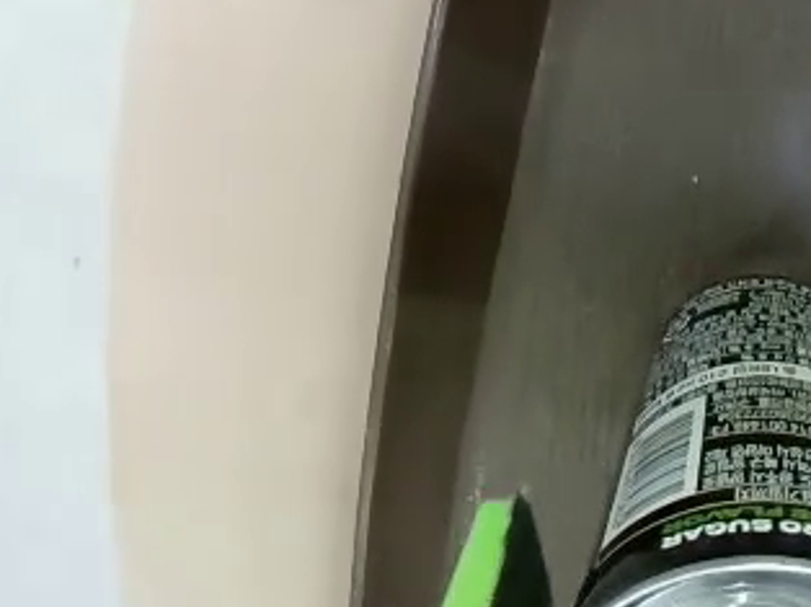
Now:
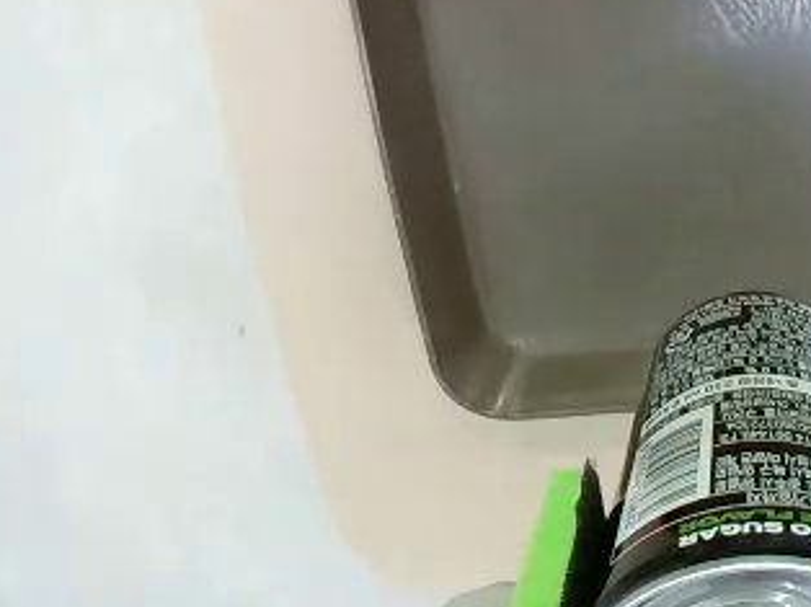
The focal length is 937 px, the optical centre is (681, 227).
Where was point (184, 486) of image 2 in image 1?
out of view
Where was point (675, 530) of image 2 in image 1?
on the gripper
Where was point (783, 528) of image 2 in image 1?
on the gripper
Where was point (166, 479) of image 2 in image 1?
out of view
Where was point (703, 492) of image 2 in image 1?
on the gripper
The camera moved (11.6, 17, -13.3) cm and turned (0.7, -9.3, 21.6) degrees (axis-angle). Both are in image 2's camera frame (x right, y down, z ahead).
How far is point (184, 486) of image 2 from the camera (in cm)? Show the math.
Match in image 1: out of view, so can't triangulate
Depth by eye ~ 46.3 cm
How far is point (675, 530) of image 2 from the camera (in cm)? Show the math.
Match in image 1: it moves with the camera, so can't triangulate
Depth by eye ~ 11.3 cm
